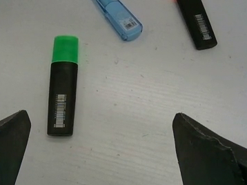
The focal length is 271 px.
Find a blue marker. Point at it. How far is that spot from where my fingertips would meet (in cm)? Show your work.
Where the fingertips would meet: pixel (100, 119), depth ≈ 14.9 cm
Blue marker: pixel (116, 12), depth ≈ 30.1 cm
Forward = object depth - fingertip depth = 30.1 - 14.9 = 15.2 cm
Right of the fingertips ≈ 1.1 cm
Down from the fingertips ≈ -10.3 cm
Straight-line distance = √(forward² + right² + down²) = √(15.2² + 1.1² + (-10.3)²) = 18.4 cm
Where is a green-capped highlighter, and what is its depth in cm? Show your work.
Position in the image: (63, 85)
Edge pixels: (49, 84), (76, 86)
Size in pixels = √((76 - 49)² + (86 - 84)²) = 27 px
Physical size ≈ 2.6 cm
Distance from the camera = focal length · physical size / size in pixels = 271 · 2.6 / 27 = 26.1 cm
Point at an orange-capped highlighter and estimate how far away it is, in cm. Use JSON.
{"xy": [192, 9], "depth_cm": 30.4}
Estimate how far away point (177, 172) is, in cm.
24.6
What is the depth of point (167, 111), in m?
0.27
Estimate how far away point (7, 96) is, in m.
0.27
